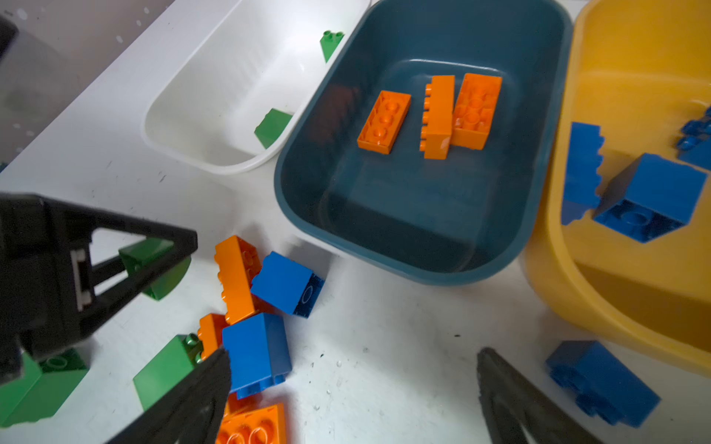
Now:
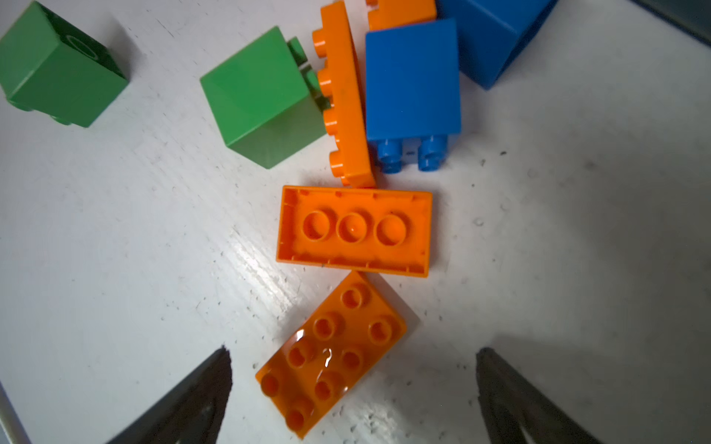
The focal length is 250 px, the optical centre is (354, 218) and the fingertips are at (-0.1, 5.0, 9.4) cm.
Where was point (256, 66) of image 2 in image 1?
[165, 361]
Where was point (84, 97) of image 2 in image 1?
[53, 397]
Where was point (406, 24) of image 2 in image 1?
[242, 319]
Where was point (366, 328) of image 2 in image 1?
out of view
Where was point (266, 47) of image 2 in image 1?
[170, 350]
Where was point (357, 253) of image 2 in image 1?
out of view
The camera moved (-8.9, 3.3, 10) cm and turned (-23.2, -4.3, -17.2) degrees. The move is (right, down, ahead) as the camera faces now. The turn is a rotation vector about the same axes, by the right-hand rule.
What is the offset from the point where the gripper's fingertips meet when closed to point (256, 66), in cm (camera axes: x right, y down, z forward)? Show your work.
Same point in image 1: (165, 361)
Lens distortion: small, but non-square pixels can throw off triangulation
Depth by eye ≈ 9.7 cm
Right of the camera ≈ -3.8 cm
Down from the camera ≈ -5.6 cm
Offset = (right, down, depth) - fingertips = (-3.8, -5.6, 9.7) - (-0.1, 5.0, 9.4) = (-3.7, -10.6, 0.3) cm
If I closed now, would that point be between the fingertips? no
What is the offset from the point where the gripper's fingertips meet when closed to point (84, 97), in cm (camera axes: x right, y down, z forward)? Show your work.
Same point in image 1: (53, 397)
Lens distortion: small, but non-square pixels can throw off triangulation
Depth by eye ≈ 13.9 cm
Right of the camera ≈ -15.1 cm
Down from the camera ≈ -6.4 cm
Offset = (right, down, depth) - fingertips = (-15.1, -6.4, 13.9) - (-0.1, 5.0, 9.4) = (-15.0, -11.4, 4.5) cm
If I closed now, would that point be between the fingertips? no
